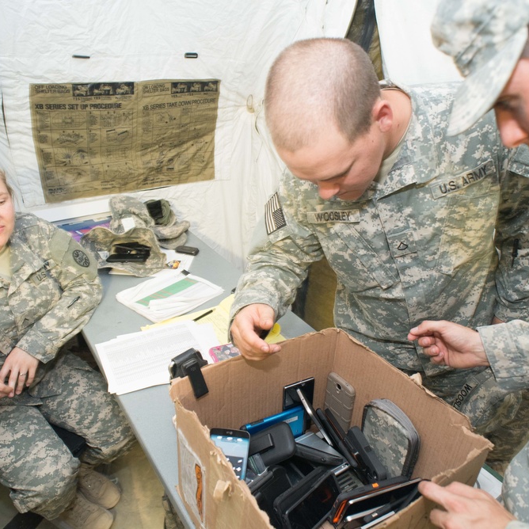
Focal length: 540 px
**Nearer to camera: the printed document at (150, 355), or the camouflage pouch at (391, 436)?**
The camouflage pouch

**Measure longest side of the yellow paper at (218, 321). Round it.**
0.3 m

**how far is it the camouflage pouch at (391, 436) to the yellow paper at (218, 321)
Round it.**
0.6 m

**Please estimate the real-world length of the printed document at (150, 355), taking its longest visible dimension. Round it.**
0.3 m

